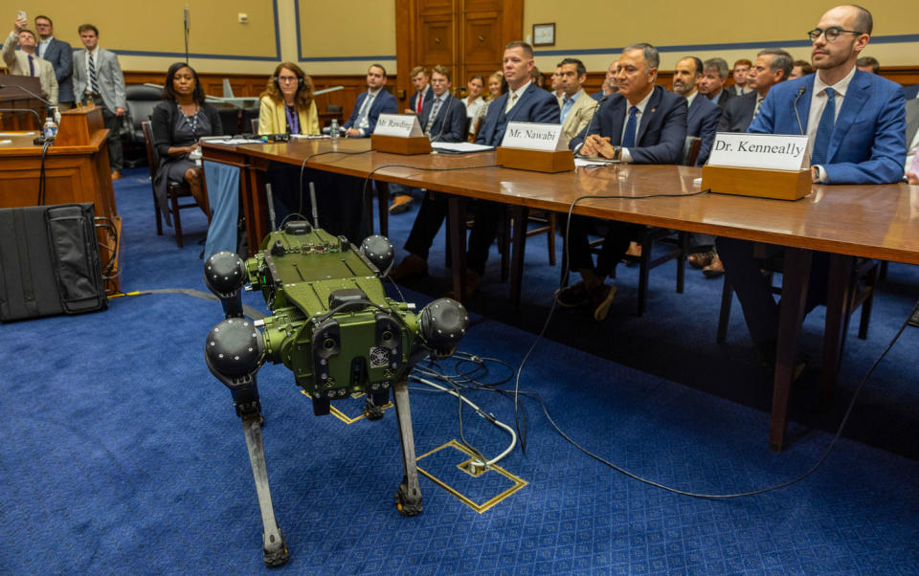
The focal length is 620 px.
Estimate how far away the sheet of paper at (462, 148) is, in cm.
312.5
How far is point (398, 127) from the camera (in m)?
2.945
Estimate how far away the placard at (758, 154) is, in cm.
170.6
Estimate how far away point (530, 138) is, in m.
2.326
